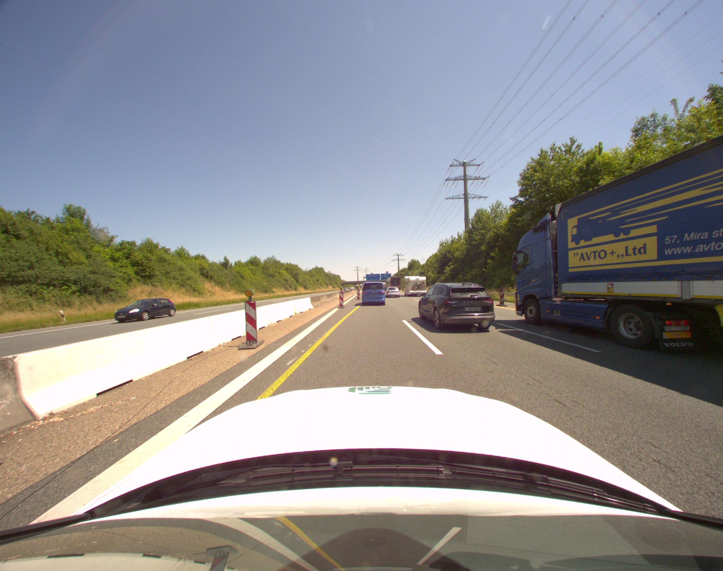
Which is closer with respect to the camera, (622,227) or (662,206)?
(662,206)

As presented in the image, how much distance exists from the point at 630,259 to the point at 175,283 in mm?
46886

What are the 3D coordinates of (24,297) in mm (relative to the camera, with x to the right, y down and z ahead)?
(-25479, 1006, 20153)

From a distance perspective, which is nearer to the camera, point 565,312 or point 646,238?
point 646,238

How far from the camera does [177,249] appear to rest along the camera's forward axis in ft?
179

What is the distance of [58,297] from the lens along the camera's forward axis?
22002mm

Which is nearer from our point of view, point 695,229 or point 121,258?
point 695,229

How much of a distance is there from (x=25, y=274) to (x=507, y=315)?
33918 millimetres

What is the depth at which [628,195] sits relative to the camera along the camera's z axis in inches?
248

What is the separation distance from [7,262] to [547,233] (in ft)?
114

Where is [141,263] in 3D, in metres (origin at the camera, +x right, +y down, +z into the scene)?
(-27.77, -2.55, 33.40)

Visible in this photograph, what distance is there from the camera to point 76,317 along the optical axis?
19.5 metres

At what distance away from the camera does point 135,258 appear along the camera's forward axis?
108 ft

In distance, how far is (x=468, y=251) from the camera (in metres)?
49.4

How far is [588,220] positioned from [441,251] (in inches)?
2451

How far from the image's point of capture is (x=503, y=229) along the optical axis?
38920 millimetres

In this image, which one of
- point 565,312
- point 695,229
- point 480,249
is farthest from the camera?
point 480,249

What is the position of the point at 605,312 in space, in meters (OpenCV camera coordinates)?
(6.19, 0.74, 7.00)

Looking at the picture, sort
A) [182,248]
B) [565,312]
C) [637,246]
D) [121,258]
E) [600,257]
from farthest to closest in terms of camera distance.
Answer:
[182,248] > [121,258] > [565,312] > [600,257] > [637,246]

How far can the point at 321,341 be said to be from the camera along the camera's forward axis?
296 inches

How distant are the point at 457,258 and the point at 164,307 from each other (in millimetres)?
51418

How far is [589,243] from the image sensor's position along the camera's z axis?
24.4 ft

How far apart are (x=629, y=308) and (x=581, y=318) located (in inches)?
51.4
